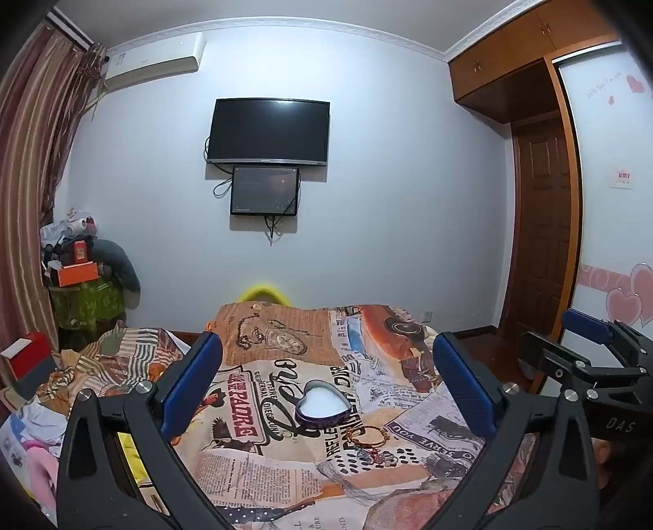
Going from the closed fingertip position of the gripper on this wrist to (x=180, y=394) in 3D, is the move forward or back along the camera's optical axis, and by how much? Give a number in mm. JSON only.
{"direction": "back", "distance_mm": 61}

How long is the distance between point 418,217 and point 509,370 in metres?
1.373

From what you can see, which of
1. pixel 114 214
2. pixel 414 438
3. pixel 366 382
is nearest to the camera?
pixel 414 438

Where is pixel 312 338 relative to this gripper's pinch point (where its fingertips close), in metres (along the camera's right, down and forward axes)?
(-0.049, 0.222, 0.696)

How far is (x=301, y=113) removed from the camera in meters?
1.360

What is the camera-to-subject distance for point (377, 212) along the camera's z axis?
1631mm

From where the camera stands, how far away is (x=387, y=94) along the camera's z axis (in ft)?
4.931

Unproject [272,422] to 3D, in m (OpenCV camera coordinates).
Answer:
(-0.098, 0.286, 0.374)

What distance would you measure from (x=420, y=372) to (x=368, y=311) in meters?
0.353

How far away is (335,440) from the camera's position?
1.120ft

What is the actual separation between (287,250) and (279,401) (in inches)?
46.91

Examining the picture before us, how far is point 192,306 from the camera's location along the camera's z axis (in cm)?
148.9

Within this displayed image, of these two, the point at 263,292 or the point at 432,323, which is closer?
the point at 263,292

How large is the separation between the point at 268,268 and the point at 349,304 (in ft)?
1.958

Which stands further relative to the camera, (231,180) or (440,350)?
(231,180)

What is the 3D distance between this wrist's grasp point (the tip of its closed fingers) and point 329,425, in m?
0.366

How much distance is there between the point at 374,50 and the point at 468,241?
5.702 ft

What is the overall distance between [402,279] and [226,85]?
1.853 m

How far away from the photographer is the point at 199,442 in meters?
0.295

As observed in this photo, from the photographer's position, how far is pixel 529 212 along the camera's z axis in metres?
1.617

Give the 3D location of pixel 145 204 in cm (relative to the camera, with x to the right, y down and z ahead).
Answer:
(-120.2, -38.6, 131.4)

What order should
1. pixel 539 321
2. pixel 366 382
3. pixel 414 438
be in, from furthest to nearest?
pixel 539 321 > pixel 366 382 > pixel 414 438

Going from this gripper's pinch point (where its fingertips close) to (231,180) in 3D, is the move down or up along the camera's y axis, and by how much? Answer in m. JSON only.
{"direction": "up", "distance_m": 0.542}

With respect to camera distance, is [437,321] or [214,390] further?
[437,321]

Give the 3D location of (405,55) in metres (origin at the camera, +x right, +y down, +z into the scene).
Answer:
(0.649, -1.712, 1.461)

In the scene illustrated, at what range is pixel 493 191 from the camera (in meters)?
1.809

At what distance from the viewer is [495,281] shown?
1968mm
